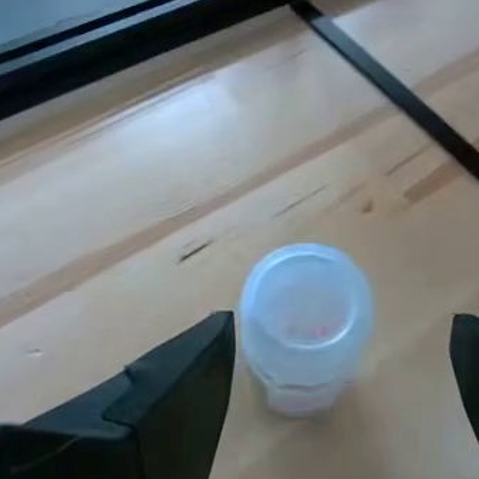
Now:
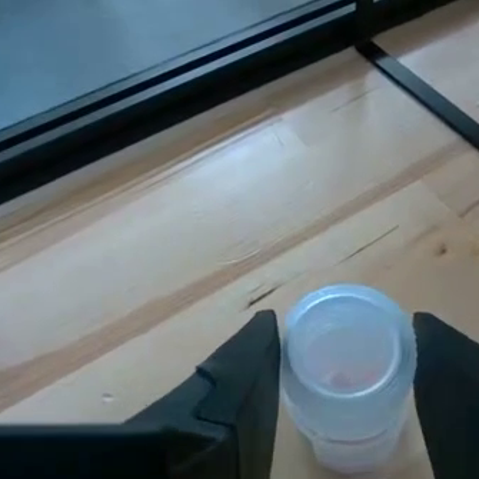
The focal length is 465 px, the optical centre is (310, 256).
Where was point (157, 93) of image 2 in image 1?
[81, 43]
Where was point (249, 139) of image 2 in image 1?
[180, 95]
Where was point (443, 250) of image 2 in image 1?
[369, 208]
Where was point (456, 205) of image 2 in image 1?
[383, 165]
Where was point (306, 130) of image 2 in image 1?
[239, 89]
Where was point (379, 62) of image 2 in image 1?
[314, 22]
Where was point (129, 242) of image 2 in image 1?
[55, 198]
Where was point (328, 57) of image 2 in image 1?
[261, 15]
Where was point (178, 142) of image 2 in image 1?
[105, 96]
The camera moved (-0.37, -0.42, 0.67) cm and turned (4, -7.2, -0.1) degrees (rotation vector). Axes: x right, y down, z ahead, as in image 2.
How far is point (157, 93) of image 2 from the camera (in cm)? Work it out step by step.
Same point in image 1: (81, 43)
Lens distortion: small
Without the rotation = (81, 43) rotated by (-4, 7.2, 0.1) degrees = (155, 90)
Shift in y = 90 - 93 = -3 px, too small to triangulate
Depth ≈ 22.0 cm
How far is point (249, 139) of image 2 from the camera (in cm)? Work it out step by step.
Same point in image 1: (180, 95)
Lens distortion: small
Without the rotation = (180, 95) rotated by (-4, 7.2, 0.1) degrees = (243, 134)
Shift in x = 243 - 249 = -6 px, too small to triangulate
Depth ≈ 22.4 cm
